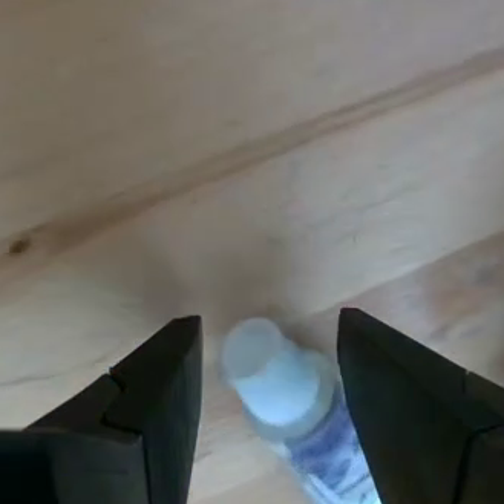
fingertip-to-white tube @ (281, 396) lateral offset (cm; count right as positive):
0.3
